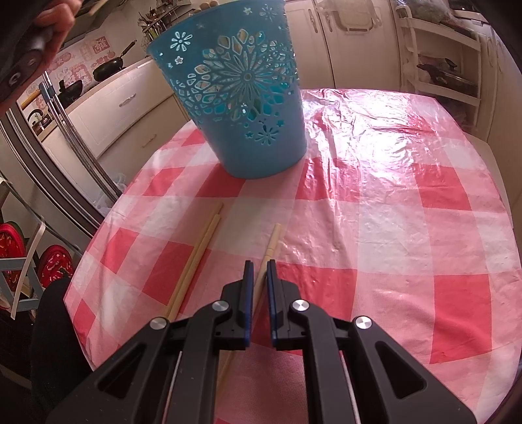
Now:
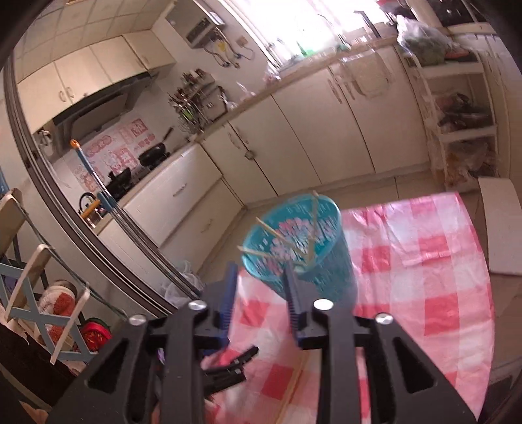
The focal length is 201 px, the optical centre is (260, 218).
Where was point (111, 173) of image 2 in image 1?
[62, 81]
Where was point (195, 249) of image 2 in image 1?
[134, 164]
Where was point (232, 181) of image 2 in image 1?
hidden
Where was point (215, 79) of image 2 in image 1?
[191, 2]
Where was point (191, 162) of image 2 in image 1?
[145, 74]
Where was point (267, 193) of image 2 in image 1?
hidden
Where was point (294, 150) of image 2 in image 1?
hidden
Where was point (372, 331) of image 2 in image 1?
on the gripper
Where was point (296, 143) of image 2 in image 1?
hidden
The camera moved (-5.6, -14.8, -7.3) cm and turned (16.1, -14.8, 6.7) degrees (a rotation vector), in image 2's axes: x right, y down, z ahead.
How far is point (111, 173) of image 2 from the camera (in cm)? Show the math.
Same point in image 1: (62, 81)
Lens distortion: too large to triangulate
Depth by eye ~ 105.9 cm
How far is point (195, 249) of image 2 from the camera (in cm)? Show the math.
Same point in image 1: (134, 164)
Lens distortion: too large to triangulate
Depth by eye ~ 133.3 cm
